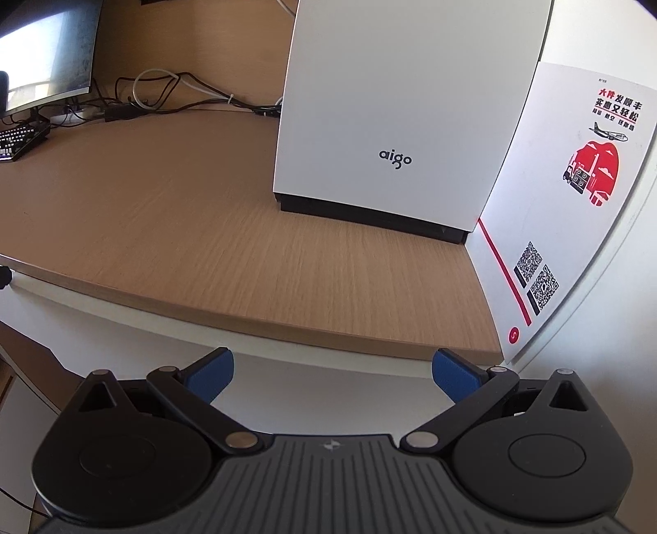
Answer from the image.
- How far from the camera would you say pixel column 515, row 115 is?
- 121 mm
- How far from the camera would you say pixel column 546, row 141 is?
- 106 mm
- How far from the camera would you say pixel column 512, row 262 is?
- 132 mm
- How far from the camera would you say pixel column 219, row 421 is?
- 63 mm
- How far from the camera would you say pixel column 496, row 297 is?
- 142 mm
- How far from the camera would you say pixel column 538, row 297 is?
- 112 mm
